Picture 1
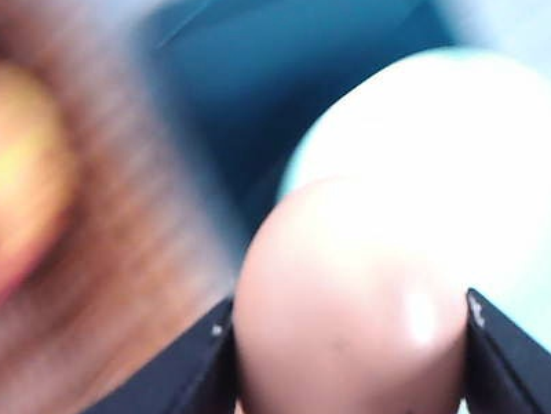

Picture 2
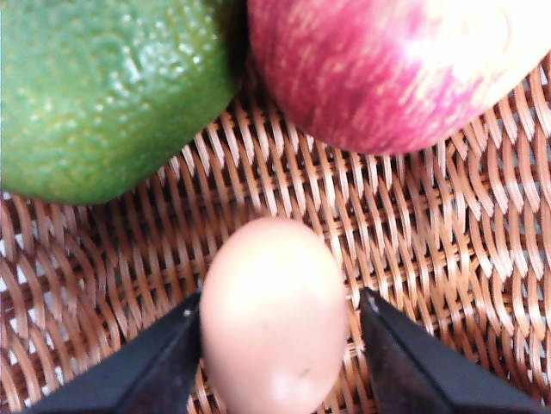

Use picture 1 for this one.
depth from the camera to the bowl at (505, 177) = 287 millimeters
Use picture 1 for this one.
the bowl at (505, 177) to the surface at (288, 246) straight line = 209 millimeters
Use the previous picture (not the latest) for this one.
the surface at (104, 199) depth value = 213 millimeters
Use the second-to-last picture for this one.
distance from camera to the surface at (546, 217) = 283 millimeters
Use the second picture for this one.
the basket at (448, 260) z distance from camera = 139 millimeters
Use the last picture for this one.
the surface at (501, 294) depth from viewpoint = 135 millimeters
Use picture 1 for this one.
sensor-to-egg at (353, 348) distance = 99 millimeters
